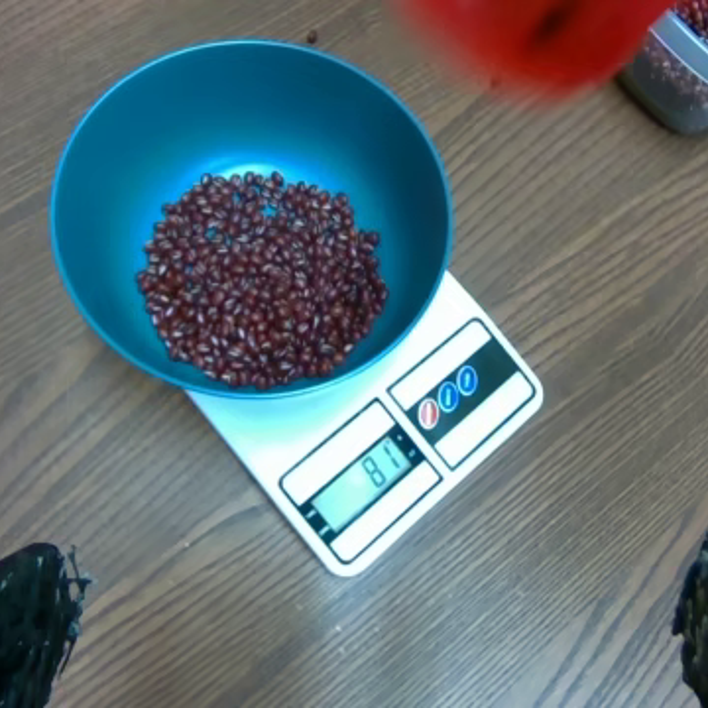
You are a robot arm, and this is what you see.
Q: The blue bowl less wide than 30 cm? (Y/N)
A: Y
